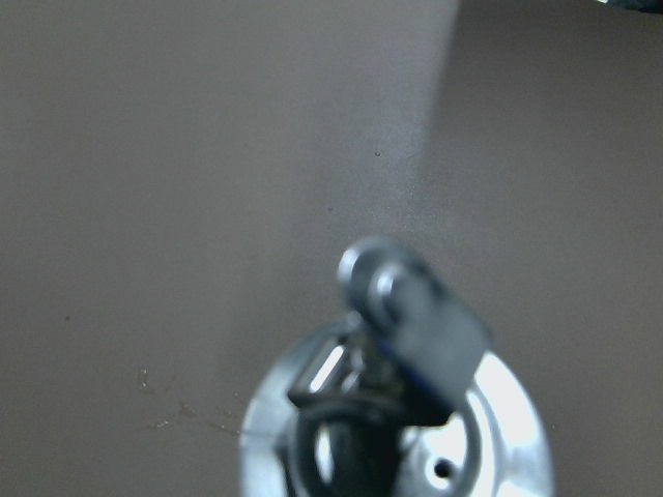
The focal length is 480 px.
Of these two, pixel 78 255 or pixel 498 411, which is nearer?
pixel 498 411

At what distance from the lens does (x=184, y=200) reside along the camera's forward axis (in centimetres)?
31.7

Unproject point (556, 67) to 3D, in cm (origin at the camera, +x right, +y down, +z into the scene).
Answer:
(17.0, -13.6, 36.3)

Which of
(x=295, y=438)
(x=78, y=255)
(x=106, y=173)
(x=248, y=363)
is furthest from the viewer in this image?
(x=106, y=173)

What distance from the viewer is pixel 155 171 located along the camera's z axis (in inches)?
12.82

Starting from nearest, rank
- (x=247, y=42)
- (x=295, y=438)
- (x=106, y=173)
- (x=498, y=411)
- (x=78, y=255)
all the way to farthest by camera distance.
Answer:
(x=295, y=438) < (x=498, y=411) < (x=78, y=255) < (x=106, y=173) < (x=247, y=42)

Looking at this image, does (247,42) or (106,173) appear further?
(247,42)

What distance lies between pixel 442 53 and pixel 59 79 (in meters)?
0.29

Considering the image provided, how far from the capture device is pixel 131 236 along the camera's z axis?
0.31m

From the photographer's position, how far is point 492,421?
0.21 meters

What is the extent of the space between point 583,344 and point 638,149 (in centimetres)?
15.2

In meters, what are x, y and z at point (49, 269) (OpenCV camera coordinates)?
(-0.176, 0.014, 0.297)

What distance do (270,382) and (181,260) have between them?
0.320ft

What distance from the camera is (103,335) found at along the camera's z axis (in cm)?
28.2

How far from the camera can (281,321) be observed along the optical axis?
286mm

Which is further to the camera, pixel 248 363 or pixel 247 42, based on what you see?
pixel 247 42

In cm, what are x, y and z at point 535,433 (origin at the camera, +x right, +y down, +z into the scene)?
(10.3, 9.5, 24.3)

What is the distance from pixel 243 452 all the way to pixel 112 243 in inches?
6.04

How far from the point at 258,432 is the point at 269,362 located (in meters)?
0.05

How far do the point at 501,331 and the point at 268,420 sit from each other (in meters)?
0.15

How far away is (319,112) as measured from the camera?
1.136 ft

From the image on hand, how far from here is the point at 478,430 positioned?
8.21 inches

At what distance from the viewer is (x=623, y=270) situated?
0.30 meters
